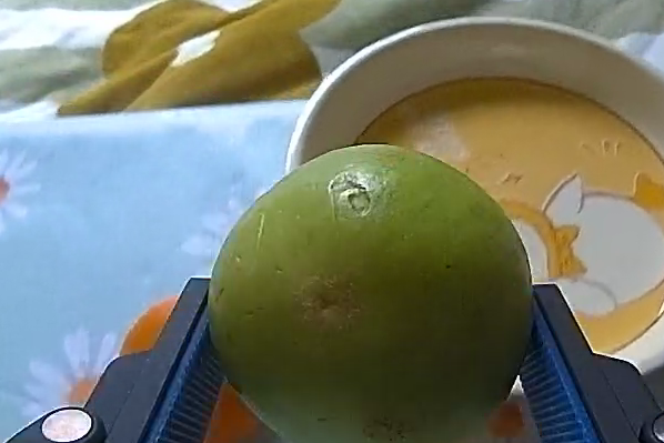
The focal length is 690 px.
Input: What depth direction, closer to the camera or farther from it, takes the green fruit at (370, 302) to the bowl at (586, 191)?
Output: farther
Input: With the wrist camera held in place, toward which side should the bowl at (586, 191) be moved to centre it horizontally in the image?
Output: left
Input: Pretend the robot grabs the green fruit at (370, 302) and brings it to the bowl at (586, 191). Does the gripper carry it left or right in the frame?
Output: right
Input: Is the width of the green fruit at (370, 302) shorter than 3 centimetres?
Output: no
